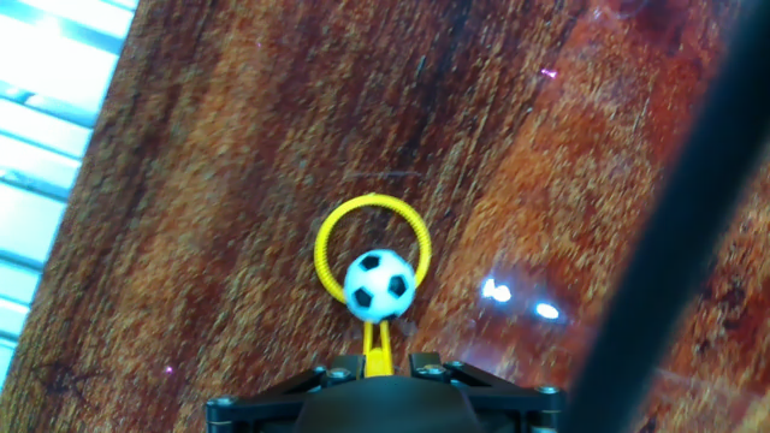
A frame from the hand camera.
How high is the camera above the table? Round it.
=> 29 centimetres.
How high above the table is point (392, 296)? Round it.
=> 3 centimetres.
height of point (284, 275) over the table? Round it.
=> 0 centimetres.
